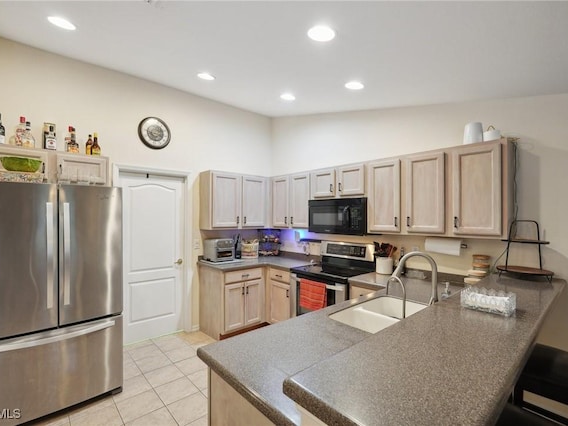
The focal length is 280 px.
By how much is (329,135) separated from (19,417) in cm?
414

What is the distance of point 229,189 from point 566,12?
3.27 m

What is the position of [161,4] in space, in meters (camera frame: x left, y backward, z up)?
(0.84, -1.91, 1.43)

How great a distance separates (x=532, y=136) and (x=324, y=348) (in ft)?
8.58

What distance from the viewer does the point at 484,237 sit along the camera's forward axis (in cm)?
245

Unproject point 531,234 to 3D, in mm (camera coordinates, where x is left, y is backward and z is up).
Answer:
(-2111, -2528, -184)

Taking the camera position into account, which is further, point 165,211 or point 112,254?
point 165,211

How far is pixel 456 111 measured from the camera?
2901mm

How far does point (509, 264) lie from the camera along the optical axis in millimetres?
2628

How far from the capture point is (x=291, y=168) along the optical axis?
447cm

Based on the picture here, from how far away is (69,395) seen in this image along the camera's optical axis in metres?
2.18

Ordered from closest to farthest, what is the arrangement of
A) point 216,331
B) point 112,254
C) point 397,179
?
point 112,254 < point 397,179 < point 216,331

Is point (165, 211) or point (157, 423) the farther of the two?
point (165, 211)

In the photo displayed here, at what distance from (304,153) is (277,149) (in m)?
0.59

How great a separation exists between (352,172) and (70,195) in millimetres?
2764

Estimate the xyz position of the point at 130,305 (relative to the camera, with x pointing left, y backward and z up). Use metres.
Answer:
(1.84, -3.31, -1.10)

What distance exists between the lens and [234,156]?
4.29 metres

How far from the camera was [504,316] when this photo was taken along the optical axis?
1.45 meters

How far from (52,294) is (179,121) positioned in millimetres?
2443

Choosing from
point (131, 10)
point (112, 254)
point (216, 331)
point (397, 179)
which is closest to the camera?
point (131, 10)

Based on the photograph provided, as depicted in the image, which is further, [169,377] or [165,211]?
[165,211]

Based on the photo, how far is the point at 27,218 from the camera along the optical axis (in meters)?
2.00

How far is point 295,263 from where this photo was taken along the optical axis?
3.79 meters
